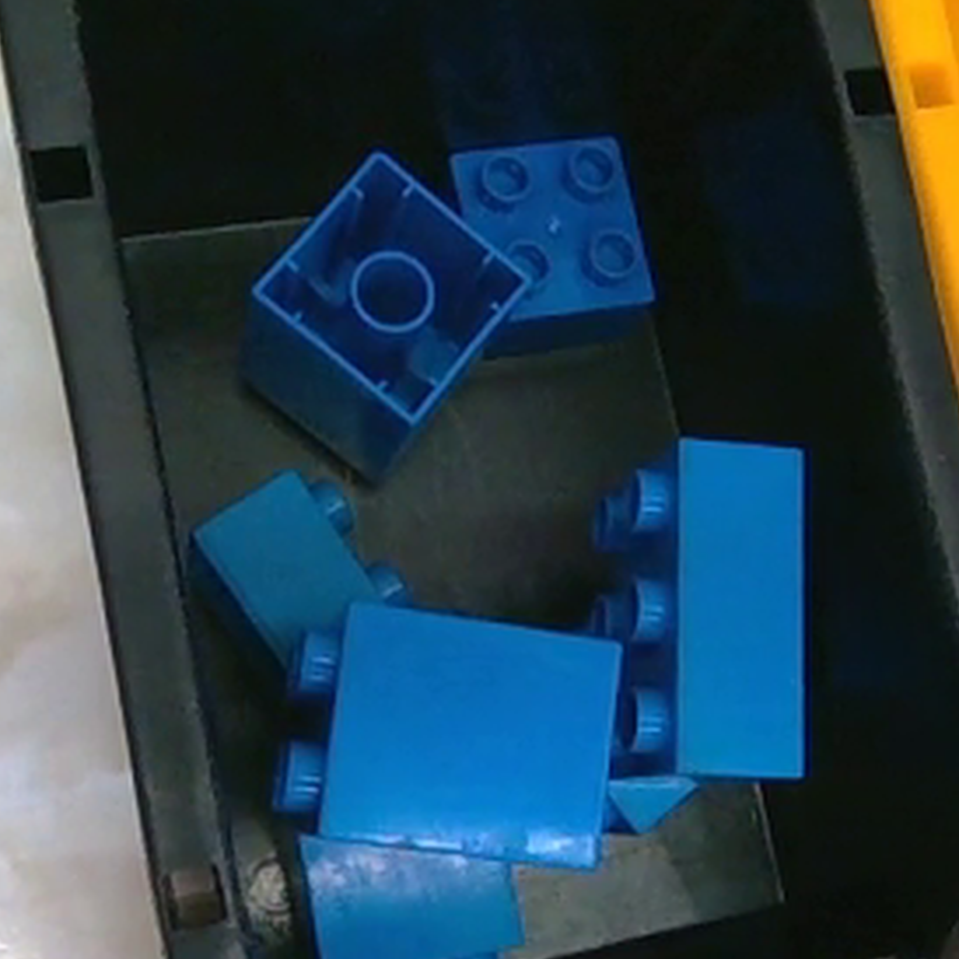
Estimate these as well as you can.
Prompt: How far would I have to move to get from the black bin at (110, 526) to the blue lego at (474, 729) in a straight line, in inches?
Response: 2.1

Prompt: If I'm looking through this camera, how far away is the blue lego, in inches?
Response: 7.2

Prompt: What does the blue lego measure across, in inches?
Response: 1.5

